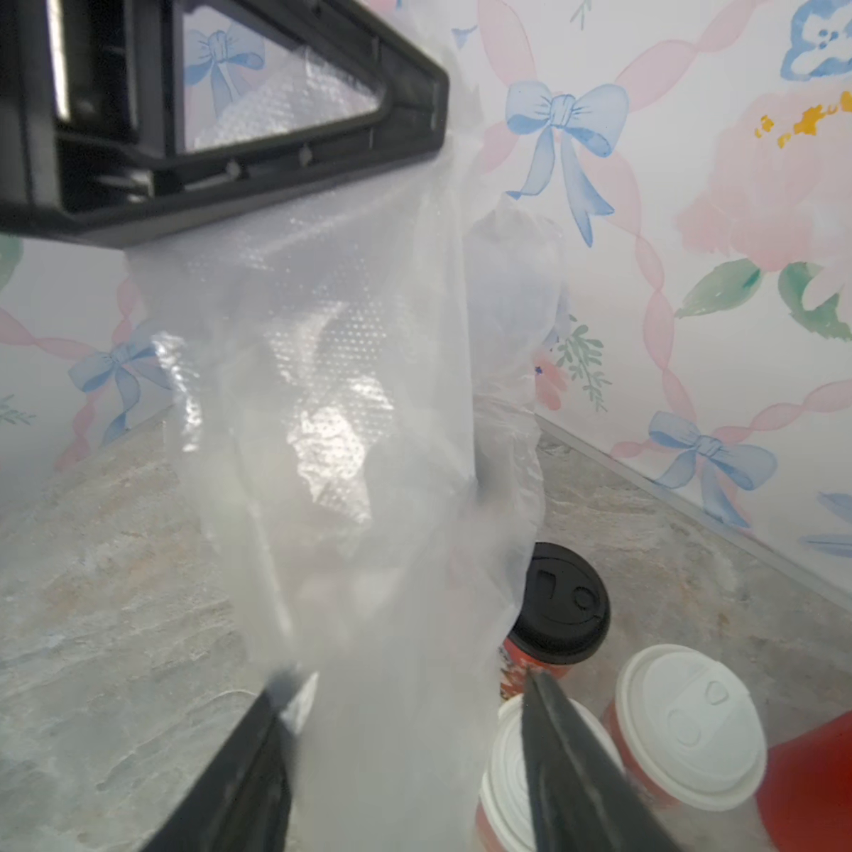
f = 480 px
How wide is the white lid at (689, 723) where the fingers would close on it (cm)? 8.7
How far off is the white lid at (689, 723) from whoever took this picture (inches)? 12.1
